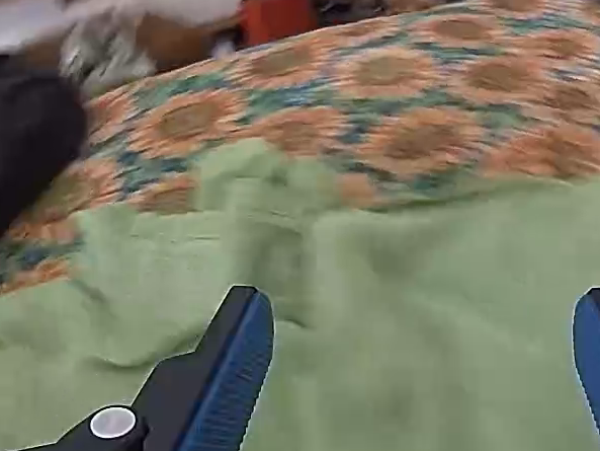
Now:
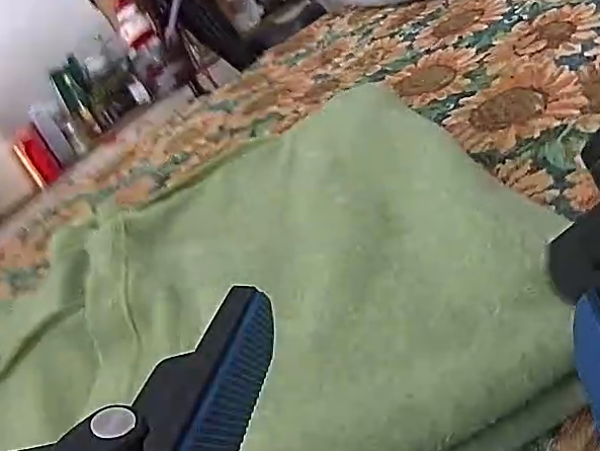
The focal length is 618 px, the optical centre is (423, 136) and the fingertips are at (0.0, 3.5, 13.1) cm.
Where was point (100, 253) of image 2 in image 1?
[323, 251]
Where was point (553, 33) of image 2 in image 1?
out of view
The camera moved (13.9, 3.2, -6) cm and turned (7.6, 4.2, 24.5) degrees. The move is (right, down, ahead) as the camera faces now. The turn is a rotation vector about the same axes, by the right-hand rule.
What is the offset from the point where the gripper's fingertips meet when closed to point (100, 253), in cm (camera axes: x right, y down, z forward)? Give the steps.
Same point in image 1: (323, 251)
Lens distortion: too large to triangulate
Depth ≈ 28.8 cm
Right of the camera ≈ -16.9 cm
Down from the camera ≈ 6.1 cm
From the fingertips = (right, down, depth) − fingertips = (-16.9, 6.1, 28.8) − (0.0, 3.5, 13.1) = (-16.9, 2.6, 15.7) cm
Between the fingers? no
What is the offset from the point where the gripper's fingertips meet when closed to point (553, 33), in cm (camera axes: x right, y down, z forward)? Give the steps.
Same point in image 1: out of view, so can't triangulate
Depth ≈ 36.9 cm
Right of the camera ≈ 8.0 cm
Down from the camera ≈ -6.3 cm
From the fingertips = (right, down, depth) − fingertips = (8.0, -6.3, 36.9) − (0.0, 3.5, 13.1) = (8.0, -9.8, 23.8) cm
Between the fingers? no
